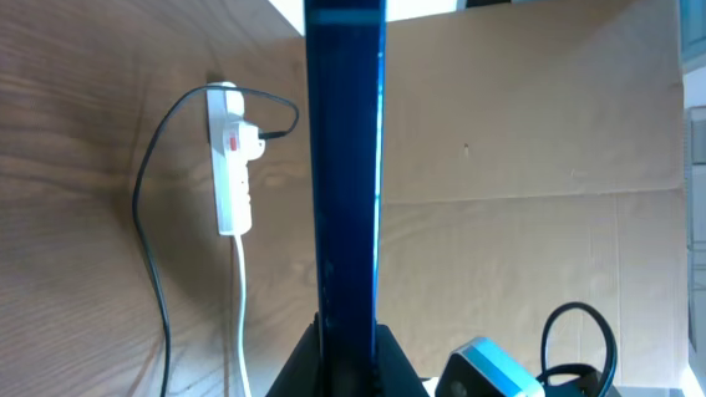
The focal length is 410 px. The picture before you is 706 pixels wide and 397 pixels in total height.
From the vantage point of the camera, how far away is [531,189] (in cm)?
86.0

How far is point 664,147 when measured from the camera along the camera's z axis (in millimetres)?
791

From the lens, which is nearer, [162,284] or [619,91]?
[162,284]

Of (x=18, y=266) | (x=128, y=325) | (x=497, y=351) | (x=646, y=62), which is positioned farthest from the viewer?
(x=646, y=62)

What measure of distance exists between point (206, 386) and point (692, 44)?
2694 mm

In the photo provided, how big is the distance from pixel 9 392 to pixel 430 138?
80.2cm

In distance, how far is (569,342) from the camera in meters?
0.86

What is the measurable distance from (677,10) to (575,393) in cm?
86.2

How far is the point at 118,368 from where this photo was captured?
0.37 m

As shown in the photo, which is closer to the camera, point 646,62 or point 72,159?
point 72,159

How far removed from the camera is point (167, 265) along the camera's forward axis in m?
0.45

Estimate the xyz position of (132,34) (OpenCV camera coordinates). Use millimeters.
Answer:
(-224, -167, 410)

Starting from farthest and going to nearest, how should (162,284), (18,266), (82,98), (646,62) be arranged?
1. (646,62)
2. (162,284)
3. (82,98)
4. (18,266)

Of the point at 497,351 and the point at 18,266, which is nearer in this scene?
the point at 497,351

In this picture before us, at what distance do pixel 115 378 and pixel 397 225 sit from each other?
66.9cm

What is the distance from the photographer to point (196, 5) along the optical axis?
528 millimetres

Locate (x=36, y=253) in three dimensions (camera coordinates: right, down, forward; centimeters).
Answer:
(-23.5, 4.1, 29.6)

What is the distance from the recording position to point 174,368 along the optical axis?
17.59 inches

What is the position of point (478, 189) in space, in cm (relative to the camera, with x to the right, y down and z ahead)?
(27.6, -1.9, 88.8)

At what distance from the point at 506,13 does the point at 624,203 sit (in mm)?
461

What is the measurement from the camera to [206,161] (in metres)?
0.53

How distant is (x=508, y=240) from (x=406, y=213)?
230 millimetres

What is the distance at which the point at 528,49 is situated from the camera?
2.757ft
